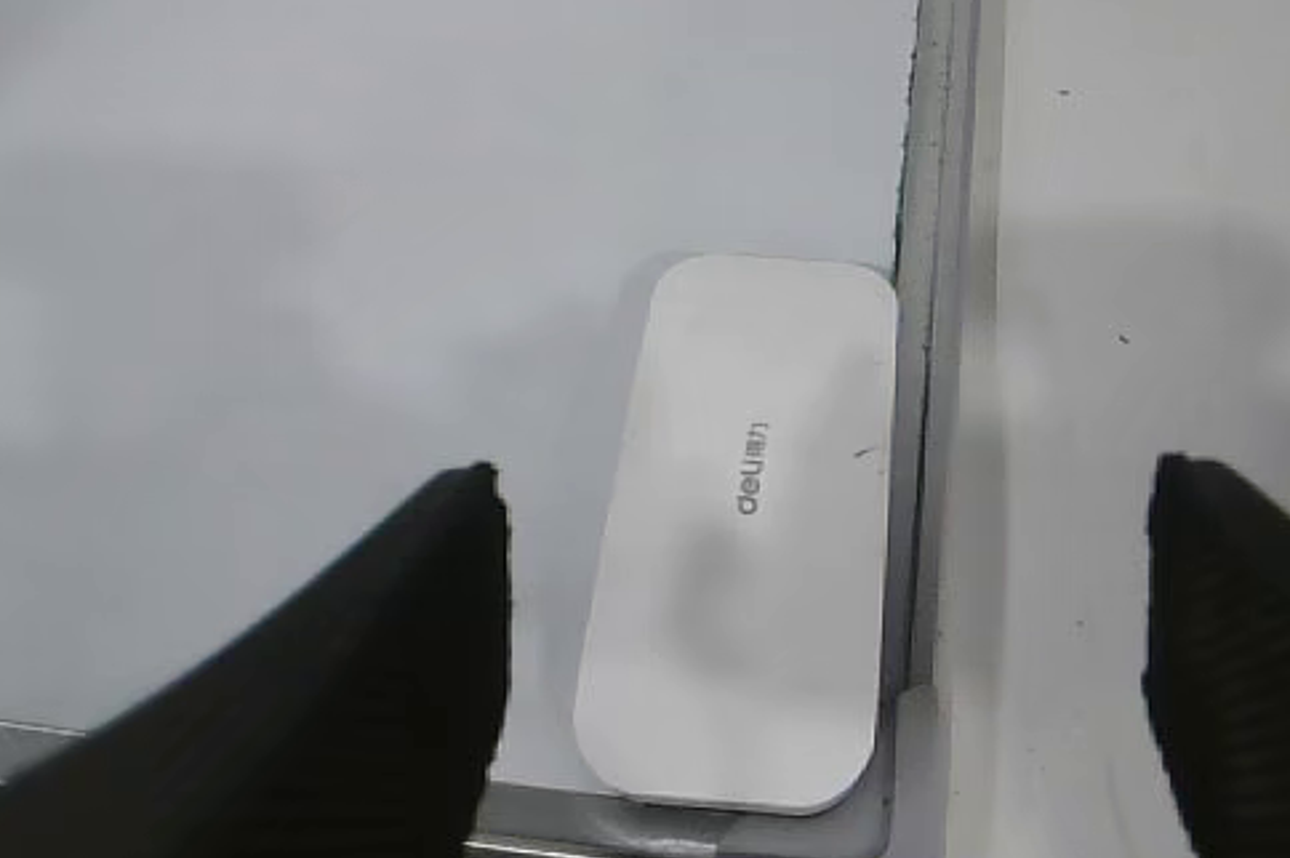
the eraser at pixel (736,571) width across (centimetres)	6.1
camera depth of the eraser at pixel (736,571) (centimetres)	27.3
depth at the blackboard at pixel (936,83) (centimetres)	40.6
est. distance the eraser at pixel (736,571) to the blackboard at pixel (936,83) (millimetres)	187
